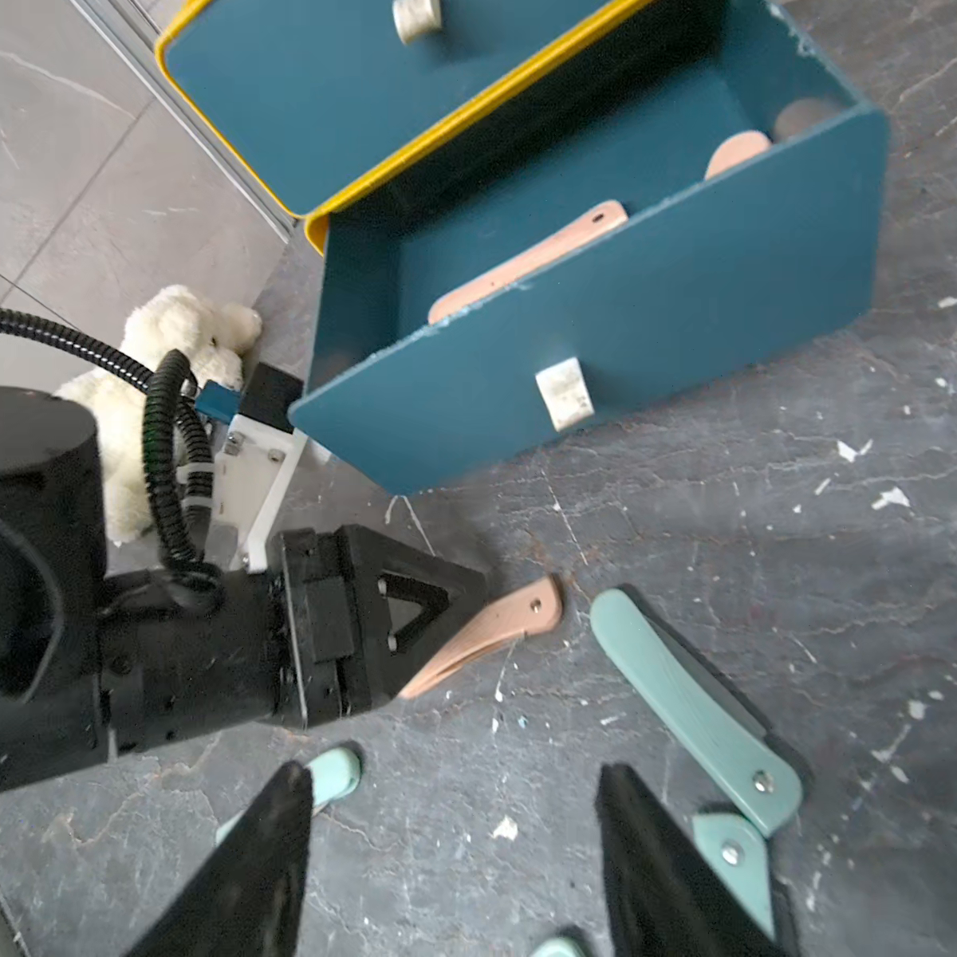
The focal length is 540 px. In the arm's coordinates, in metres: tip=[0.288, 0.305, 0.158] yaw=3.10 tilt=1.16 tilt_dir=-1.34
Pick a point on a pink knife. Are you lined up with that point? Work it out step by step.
Pink knife: pixel (502, 624)
Going straight down, the gripper lands at: (669, 842)
Gap right in the picture ≈ -0.060 m
Gap up in the picture ≈ 0.086 m
Picture right, in the arm's axes = (cos(yaw), sin(yaw)) = (cos(3.10), sin(3.10)) = (-0.999, 0.042)
Picture up, in the arm's axes = (-sin(yaw), cos(yaw)) = (-0.042, -0.999)
Move = gap right · picture right + gap up · picture up = -0.060 · (-0.999, 0.042) + 0.086 · (-0.042, -0.999) = (0.056, -0.088) m
New position = tip + move = (0.288, 0.305) + (0.056, -0.088) = (0.344, 0.217) m
Length of the move = √(0.056² + (-0.088)²) = 0.104 m
Lined up (within 0.02 m)? 0.104 ≥ 0.02, so no
